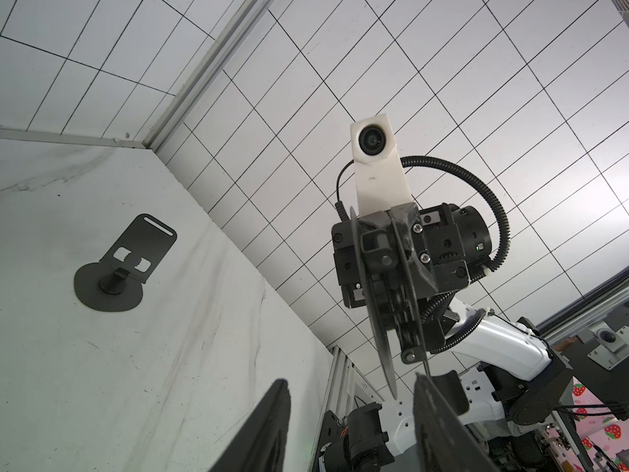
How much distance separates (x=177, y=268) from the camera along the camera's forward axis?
543 mm

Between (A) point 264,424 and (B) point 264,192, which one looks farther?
(B) point 264,192

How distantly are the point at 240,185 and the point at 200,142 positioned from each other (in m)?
0.144

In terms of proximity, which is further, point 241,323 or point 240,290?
point 240,290

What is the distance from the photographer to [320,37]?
0.600m

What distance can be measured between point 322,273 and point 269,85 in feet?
1.510

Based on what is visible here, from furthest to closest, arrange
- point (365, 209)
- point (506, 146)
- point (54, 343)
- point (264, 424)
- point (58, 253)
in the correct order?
point (506, 146) → point (58, 253) → point (54, 343) → point (365, 209) → point (264, 424)

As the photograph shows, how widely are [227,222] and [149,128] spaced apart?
0.938ft

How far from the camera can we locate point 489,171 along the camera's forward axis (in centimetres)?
57.5

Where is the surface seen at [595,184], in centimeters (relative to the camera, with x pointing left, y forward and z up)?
(-62.4, 52.7, 10.8)

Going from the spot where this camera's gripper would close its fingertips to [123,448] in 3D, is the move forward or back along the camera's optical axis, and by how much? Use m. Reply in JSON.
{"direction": "forward", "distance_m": 0.229}

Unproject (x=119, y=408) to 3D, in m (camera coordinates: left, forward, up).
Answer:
(0.233, 0.344, -0.195)

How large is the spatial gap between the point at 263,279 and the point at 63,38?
54.0 centimetres

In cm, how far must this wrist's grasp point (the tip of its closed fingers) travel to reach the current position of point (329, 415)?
56.9

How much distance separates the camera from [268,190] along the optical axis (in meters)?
0.712

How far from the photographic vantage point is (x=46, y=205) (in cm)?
43.9

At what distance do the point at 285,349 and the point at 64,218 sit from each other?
1.479ft

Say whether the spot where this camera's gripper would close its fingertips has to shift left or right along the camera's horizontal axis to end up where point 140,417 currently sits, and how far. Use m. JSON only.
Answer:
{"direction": "left", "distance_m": 0.224}

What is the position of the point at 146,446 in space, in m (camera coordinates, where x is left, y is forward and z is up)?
(0.200, 0.339, -0.236)

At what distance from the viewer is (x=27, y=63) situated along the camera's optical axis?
44.4 cm

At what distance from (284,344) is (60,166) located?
0.517 meters

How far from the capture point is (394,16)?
0.556m

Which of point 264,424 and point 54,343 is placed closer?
point 264,424

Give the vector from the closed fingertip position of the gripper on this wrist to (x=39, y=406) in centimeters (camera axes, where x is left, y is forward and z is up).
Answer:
(29.0, 20.8, -11.2)

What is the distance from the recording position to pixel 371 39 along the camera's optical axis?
22.67 inches

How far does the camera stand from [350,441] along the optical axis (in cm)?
6.3

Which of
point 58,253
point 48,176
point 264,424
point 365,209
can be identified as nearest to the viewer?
point 264,424
